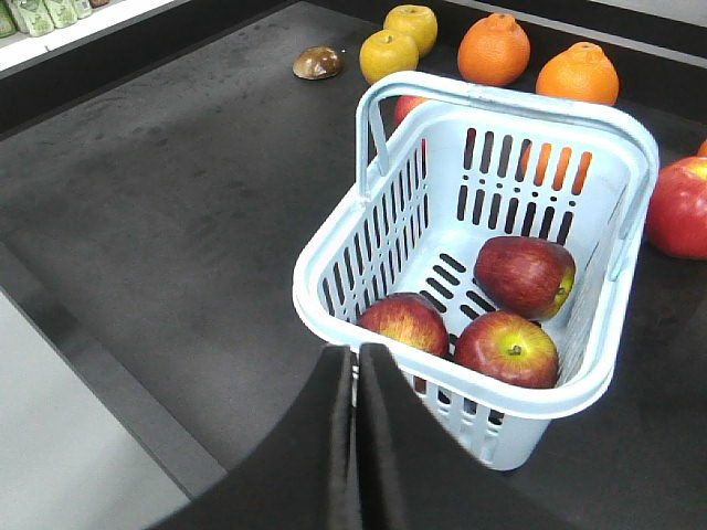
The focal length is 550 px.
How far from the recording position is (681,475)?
1.317ft

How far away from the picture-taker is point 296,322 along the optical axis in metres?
0.51

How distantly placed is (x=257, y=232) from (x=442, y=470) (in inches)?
21.43

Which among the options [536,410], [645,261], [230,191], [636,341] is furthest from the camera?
[230,191]

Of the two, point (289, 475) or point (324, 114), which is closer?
point (289, 475)

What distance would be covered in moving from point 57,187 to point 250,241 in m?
0.27

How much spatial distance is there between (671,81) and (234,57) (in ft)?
2.02

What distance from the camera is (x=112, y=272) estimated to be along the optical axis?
56.8 cm

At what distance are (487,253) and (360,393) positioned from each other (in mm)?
392

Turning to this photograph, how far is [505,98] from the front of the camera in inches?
12.24

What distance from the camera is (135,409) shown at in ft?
1.36

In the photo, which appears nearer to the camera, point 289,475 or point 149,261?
point 289,475

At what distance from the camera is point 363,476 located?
95 millimetres

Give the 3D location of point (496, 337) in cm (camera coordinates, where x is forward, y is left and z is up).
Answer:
(39.7, -10.3, -6.2)

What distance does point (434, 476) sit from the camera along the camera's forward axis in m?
0.07

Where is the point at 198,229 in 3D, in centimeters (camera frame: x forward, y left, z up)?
(60.9, 17.1, 2.4)

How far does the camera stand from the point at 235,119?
0.76m
